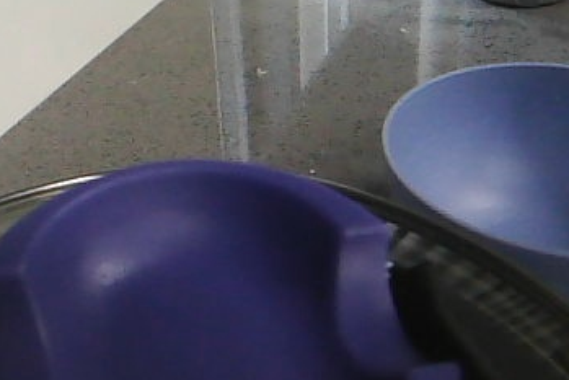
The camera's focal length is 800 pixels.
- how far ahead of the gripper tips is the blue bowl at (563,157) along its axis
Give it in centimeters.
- 28.8 centimeters
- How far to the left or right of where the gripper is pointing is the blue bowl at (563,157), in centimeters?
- 19.3 centimeters to the right
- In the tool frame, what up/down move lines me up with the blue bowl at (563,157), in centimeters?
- 11.0 centimeters down
